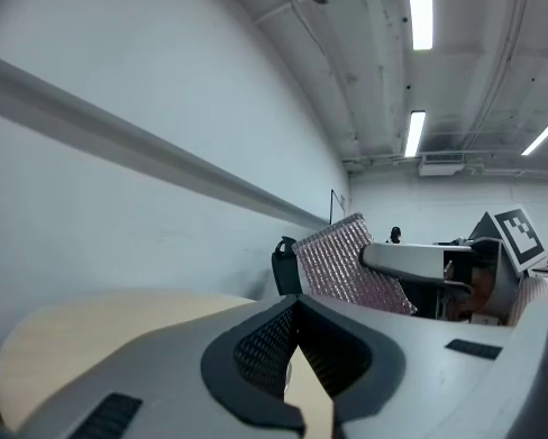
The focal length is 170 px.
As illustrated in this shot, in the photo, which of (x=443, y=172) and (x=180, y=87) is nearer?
(x=180, y=87)

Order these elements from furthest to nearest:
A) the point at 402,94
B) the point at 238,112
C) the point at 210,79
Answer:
1. the point at 402,94
2. the point at 238,112
3. the point at 210,79

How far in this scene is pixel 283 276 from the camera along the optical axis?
1187 mm

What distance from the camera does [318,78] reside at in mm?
1733

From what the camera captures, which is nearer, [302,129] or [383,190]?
[302,129]

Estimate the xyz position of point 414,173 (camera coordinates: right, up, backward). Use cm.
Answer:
(334.5, 109.9, -312.8)

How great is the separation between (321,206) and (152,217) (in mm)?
2003

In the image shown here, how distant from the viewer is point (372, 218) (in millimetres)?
3534

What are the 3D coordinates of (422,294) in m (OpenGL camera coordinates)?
(0.140, -0.076, -0.119)

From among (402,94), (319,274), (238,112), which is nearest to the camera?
(319,274)

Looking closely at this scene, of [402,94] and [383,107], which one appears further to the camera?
[383,107]

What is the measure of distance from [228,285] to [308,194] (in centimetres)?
133.8

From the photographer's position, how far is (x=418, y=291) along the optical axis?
4.81 inches

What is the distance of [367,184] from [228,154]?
3.721 metres

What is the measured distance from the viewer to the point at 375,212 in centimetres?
351.5

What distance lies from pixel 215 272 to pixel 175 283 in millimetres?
286

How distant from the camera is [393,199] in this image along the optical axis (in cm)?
334.3

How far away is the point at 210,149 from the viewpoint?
0.957m

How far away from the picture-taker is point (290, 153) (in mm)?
1687

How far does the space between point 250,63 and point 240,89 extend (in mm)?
361

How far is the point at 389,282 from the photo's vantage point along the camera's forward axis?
0.439 feet

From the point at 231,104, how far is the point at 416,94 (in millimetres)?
2743

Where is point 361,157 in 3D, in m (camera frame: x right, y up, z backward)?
(1.840, 1.334, -3.181)
